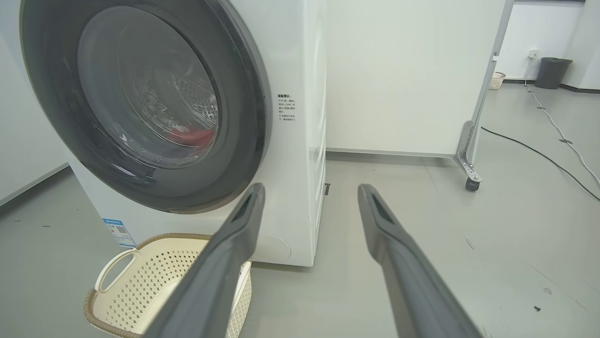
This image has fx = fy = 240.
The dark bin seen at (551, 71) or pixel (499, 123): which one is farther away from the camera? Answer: dark bin seen at (551, 71)
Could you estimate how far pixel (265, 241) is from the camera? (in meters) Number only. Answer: 0.57
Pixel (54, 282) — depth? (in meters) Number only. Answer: 0.61
